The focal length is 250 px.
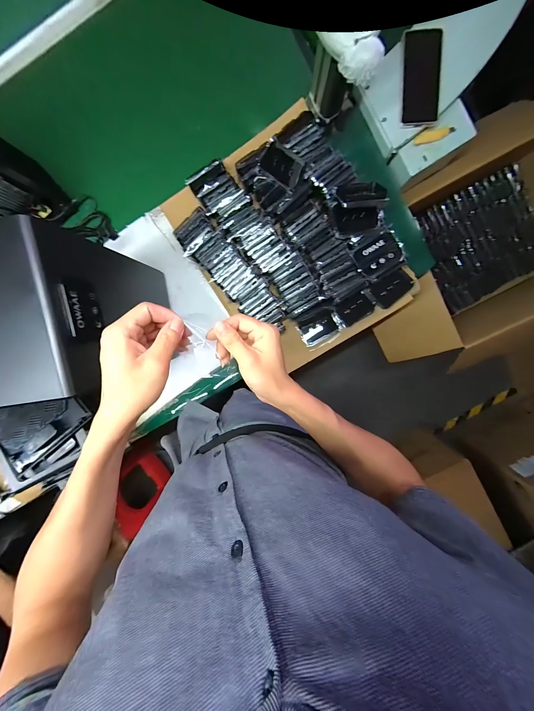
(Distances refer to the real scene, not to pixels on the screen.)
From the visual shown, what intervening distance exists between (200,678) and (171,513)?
128 millimetres

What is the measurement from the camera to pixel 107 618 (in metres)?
0.188

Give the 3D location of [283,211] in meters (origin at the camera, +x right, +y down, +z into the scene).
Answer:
(0.034, -0.299, 0.523)

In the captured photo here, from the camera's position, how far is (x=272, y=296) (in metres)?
0.550

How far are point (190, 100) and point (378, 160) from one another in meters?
0.441

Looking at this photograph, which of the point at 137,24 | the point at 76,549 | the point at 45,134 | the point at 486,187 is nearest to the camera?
the point at 76,549

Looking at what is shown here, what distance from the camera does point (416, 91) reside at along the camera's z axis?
49.3 cm

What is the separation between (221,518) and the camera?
0.226 meters

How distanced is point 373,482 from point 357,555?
20.1 centimetres

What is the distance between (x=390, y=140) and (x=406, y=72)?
4.15 inches

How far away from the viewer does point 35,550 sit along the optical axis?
265 mm

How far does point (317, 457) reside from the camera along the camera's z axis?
37.2 cm

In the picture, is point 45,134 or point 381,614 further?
point 45,134

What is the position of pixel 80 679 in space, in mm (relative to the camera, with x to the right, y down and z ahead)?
(-117, 204, 158)

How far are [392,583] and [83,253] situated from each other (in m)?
0.598

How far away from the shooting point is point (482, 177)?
0.782m

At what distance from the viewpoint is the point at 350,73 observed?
0.370 metres

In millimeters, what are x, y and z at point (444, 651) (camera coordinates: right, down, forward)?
(98, 163, 139)

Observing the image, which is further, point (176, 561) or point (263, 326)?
point (263, 326)

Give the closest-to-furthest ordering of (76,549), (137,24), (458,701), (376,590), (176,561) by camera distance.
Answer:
1. (458,701)
2. (376,590)
3. (176,561)
4. (76,549)
5. (137,24)

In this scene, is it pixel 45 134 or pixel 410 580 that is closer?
pixel 410 580

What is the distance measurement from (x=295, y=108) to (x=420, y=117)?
0.251m

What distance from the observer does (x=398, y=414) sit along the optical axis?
1341 mm
